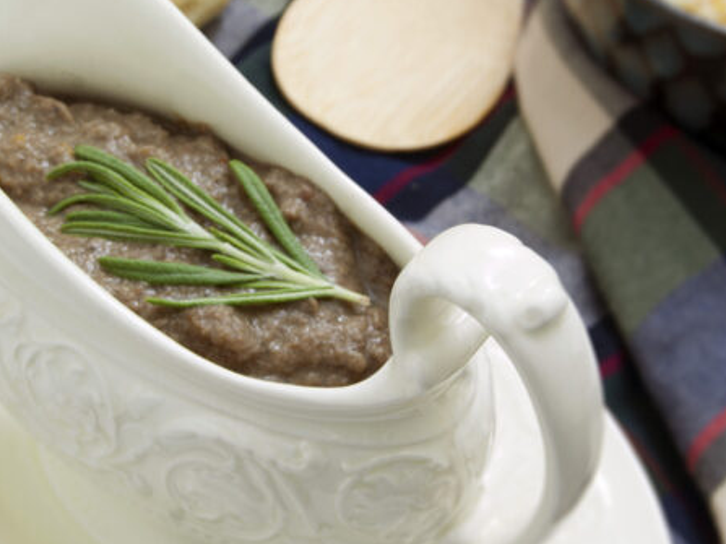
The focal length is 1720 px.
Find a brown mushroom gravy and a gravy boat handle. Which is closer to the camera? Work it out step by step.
Brown mushroom gravy: pixel (203, 156), depth ~ 35.4 cm
Gravy boat handle: pixel (536, 361), depth ~ 29.3 cm
Depths: 29.3 < 35.4
Closer to the camera: gravy boat handle
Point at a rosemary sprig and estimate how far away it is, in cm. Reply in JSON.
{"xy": [171, 223], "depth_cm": 33.8}
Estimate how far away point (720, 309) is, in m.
0.531
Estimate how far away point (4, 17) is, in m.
0.359
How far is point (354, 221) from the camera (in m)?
0.347
